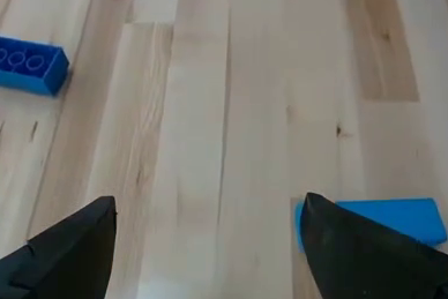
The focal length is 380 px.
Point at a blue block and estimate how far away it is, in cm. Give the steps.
Position in the image: (21, 65)
Opposite edges: (15, 88), (24, 42)
Size in pixels = √((24 - 15)² + (88 - 42)²) = 47 px
Real size ≈ 3.7 cm
Depth = focal length × real size / size in pixels = 380 × 3.7 / 47 = 29.9 cm
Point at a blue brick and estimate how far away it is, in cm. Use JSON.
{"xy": [408, 215], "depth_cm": 20.6}
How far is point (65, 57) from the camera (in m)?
0.286
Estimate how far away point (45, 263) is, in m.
0.067
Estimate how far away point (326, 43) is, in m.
0.286
